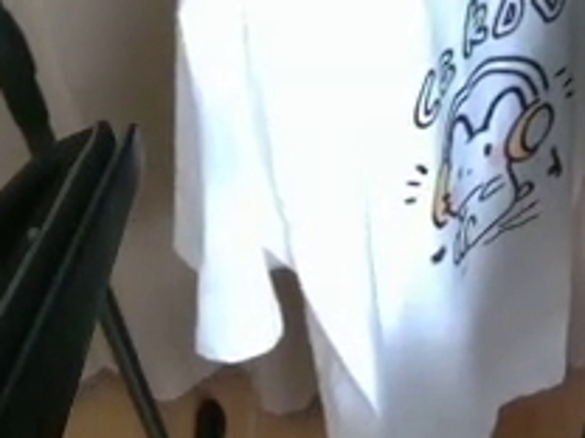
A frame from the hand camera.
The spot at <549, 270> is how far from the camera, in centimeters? 89
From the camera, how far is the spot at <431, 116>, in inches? 25
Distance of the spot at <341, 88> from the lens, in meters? 0.54
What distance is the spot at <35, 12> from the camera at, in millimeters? 942
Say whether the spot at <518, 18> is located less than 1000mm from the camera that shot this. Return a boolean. true
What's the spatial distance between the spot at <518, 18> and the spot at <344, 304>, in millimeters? 244
